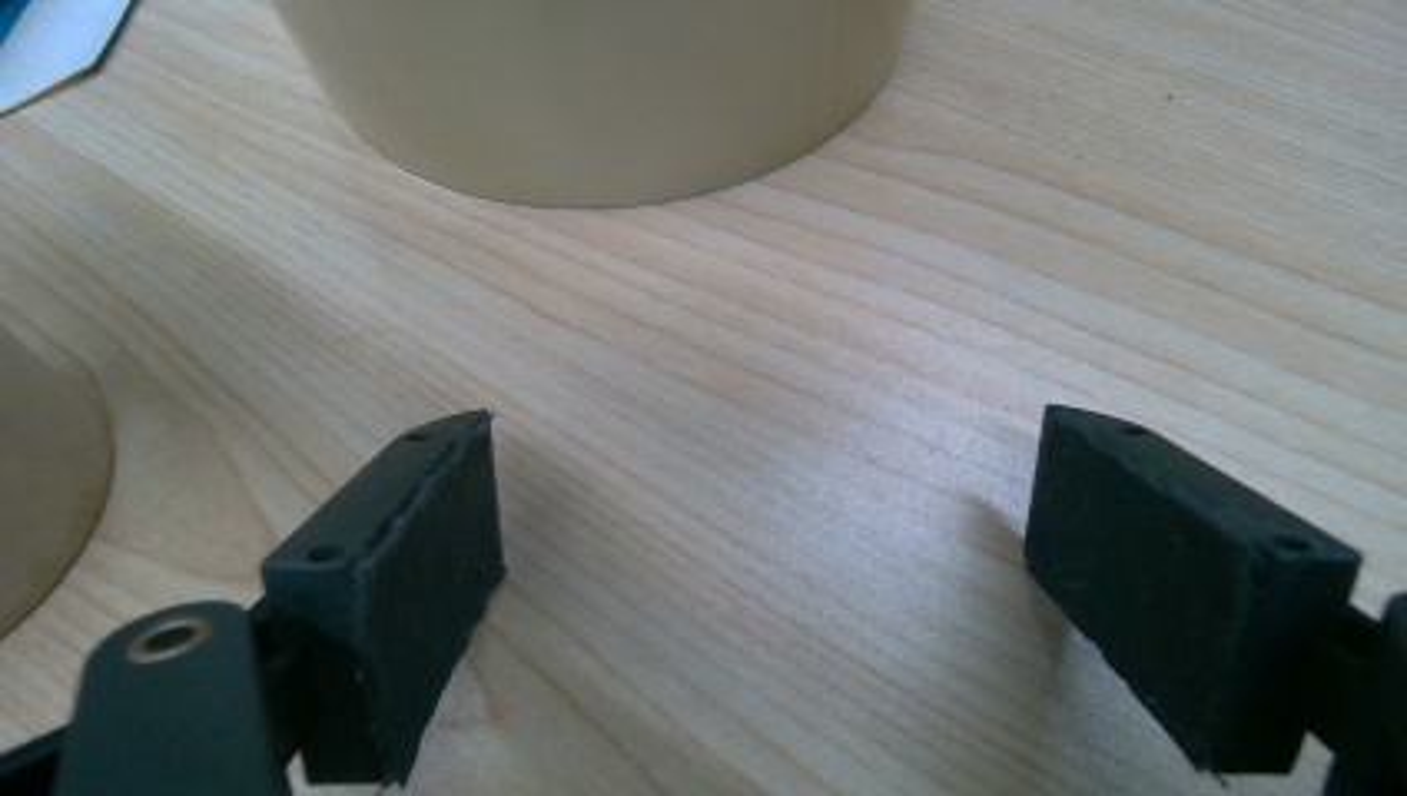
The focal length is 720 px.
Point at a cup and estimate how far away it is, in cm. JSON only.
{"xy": [565, 104], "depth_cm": 11.4}
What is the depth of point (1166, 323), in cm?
12.2
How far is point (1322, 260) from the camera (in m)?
0.13
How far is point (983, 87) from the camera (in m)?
0.15
